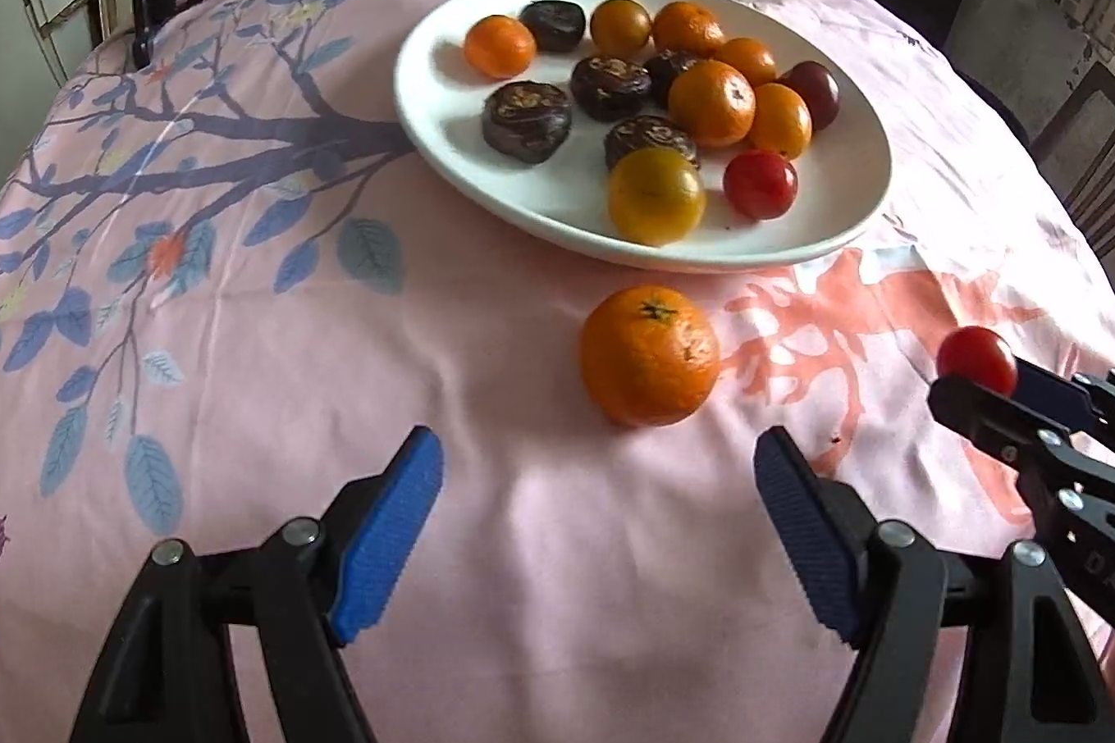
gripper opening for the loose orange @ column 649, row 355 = 4.3 cm
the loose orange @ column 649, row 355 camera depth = 14.2 cm
